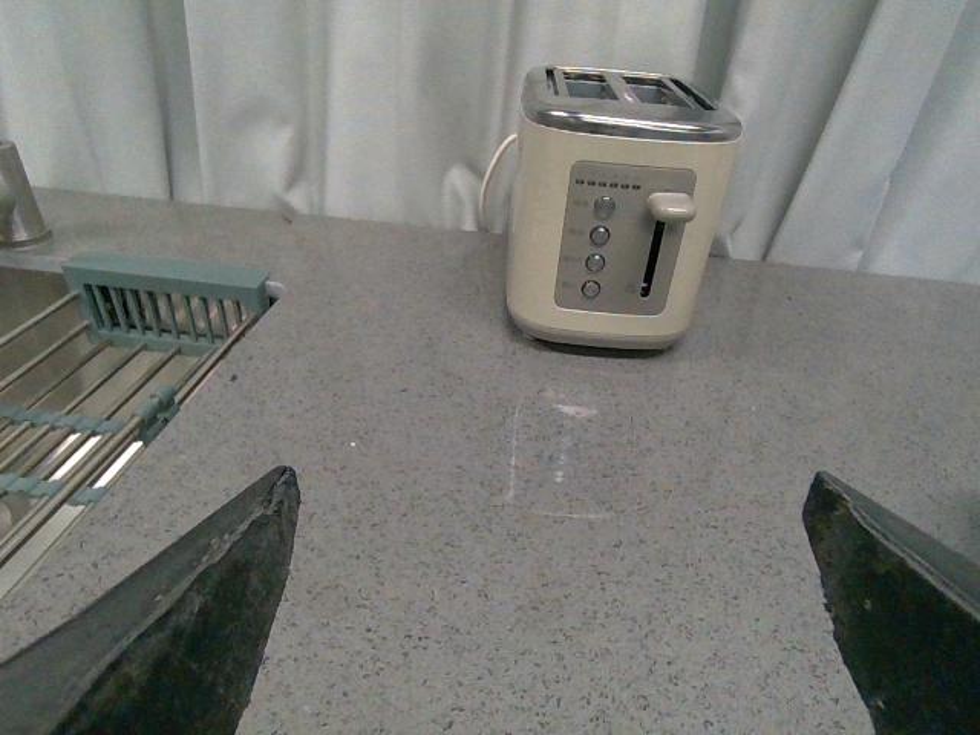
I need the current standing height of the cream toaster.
~7.4 inches.
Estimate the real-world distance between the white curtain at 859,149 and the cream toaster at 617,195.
~13.8 inches.
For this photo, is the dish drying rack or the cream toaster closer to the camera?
The cream toaster.
